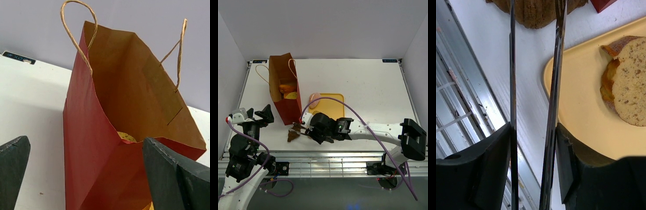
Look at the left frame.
Query: gap between jaw tips and the bag near (x=107, y=169)? No need to be exact.
Result: Around 4 inches
